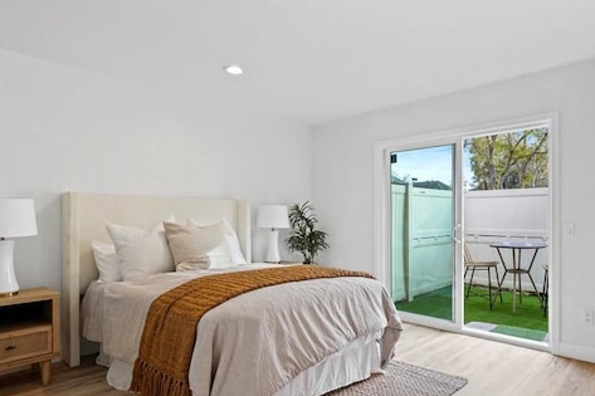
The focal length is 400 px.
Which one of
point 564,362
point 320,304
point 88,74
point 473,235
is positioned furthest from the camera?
point 473,235

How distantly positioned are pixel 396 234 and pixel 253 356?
2.86m

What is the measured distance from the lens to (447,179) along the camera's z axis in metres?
3.97

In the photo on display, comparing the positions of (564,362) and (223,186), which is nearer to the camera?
(564,362)

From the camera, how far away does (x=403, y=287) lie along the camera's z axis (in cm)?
443

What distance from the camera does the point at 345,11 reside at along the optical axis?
2380 mm

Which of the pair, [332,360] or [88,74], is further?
[88,74]

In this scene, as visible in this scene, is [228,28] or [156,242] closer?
[228,28]

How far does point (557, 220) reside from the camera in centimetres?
307

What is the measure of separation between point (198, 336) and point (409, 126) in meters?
3.13

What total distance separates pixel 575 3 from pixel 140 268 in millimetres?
3417

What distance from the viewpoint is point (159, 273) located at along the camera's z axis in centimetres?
328

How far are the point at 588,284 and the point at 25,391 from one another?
409cm

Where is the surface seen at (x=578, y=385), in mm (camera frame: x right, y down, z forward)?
(1880, 1257, 2473)

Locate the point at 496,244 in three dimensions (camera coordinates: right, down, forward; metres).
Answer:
(2.55, 0.60, 4.87)

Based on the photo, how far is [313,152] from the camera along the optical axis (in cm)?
530

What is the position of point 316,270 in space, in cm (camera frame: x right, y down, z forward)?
(15, 54, 294)

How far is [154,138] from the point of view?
3.92 meters

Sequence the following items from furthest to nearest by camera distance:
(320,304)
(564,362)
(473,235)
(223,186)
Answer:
(473,235) > (223,186) > (564,362) > (320,304)

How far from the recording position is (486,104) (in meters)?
3.57

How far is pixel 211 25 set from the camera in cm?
263

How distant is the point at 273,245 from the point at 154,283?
189 cm

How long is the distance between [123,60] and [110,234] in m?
1.37
